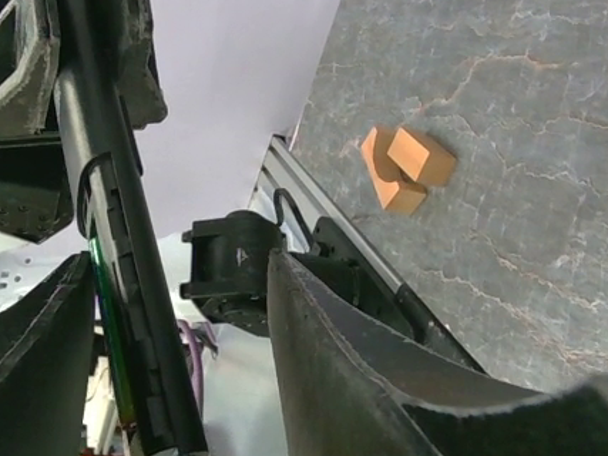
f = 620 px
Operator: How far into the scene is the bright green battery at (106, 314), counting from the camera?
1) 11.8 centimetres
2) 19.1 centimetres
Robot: 1) 11.8 centimetres
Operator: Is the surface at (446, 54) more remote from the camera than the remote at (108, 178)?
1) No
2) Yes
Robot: 2) Yes
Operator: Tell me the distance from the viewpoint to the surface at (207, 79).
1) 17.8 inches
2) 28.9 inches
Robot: 2) 28.9 inches
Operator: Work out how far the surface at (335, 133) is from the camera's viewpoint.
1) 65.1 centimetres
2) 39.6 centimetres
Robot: 1) 65.1 centimetres
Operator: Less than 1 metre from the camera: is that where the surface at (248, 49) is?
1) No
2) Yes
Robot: 2) Yes
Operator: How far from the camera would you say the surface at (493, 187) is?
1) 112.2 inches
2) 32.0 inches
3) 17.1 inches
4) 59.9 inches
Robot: 3) 17.1 inches
